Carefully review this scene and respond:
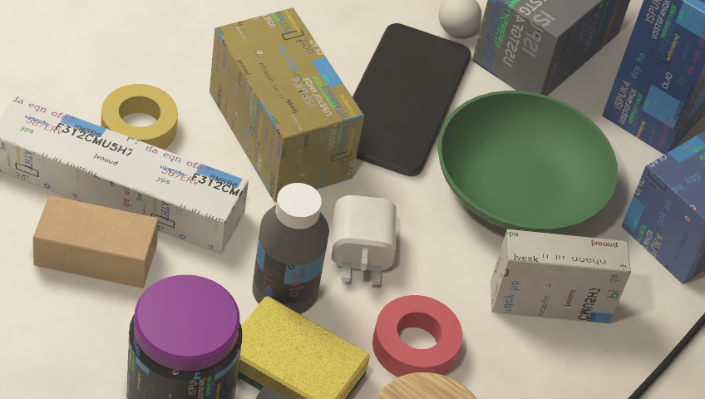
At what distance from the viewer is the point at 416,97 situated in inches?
51.40

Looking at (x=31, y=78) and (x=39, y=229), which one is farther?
(x=31, y=78)

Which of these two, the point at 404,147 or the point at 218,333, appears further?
the point at 404,147

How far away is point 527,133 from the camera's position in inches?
50.91

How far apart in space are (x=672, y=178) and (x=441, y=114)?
0.201 m

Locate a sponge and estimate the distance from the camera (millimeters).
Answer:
(298,355), 1111 millimeters

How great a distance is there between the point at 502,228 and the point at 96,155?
0.311 meters

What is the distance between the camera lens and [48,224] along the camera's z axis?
1.146m

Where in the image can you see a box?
(95, 241)

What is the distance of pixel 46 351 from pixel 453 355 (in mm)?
281

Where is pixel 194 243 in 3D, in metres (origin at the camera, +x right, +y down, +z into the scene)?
(-0.115, 0.032, 1.191)

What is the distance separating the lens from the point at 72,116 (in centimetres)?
120.8

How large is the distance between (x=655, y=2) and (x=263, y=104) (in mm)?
306

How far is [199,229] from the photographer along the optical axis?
3.861 feet

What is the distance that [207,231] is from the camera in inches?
46.28

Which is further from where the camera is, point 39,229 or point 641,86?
point 641,86

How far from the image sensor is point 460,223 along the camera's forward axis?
1238 mm

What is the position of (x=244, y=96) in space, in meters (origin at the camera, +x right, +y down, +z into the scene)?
(-0.081, -0.078, 1.221)

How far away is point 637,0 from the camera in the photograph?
1427 millimetres
